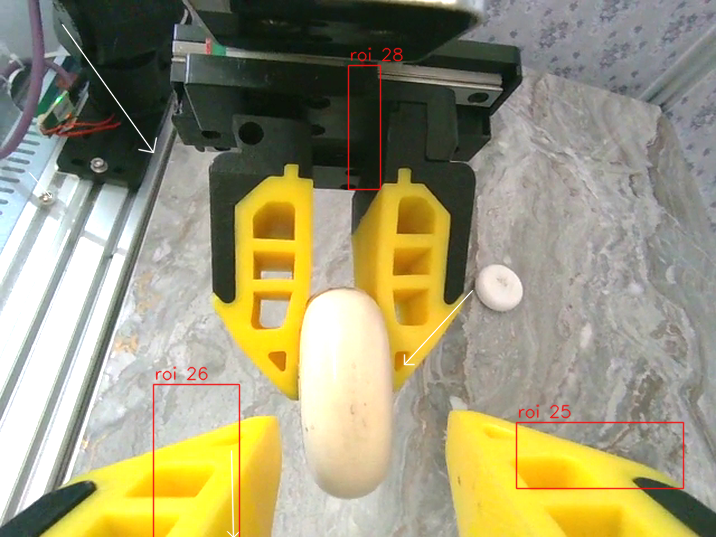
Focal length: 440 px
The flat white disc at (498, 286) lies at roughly 436 millimeters from the camera.
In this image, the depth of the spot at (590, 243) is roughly 529 millimeters.
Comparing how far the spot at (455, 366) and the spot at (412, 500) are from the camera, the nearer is the spot at (412, 500).
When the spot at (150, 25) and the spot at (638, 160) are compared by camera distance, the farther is the spot at (638, 160).
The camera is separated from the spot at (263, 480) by 79 millimeters.
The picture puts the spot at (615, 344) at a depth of 469 millimeters.
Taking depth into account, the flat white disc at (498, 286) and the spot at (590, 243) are 177 millimeters apart.
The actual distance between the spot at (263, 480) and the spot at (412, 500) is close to 306 millimeters.
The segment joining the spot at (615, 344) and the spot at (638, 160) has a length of 323 millimeters.
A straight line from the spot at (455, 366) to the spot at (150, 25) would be 387 millimeters long.
